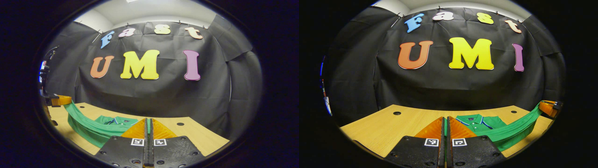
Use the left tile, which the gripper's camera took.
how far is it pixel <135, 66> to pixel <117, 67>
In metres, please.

0.188 metres.

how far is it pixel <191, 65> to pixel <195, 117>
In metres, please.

0.518 metres.

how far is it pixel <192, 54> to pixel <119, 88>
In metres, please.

0.749 metres.

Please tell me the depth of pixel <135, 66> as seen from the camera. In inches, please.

24.8 inches.

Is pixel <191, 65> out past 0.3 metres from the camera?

Yes.

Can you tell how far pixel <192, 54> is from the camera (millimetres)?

532 millimetres.

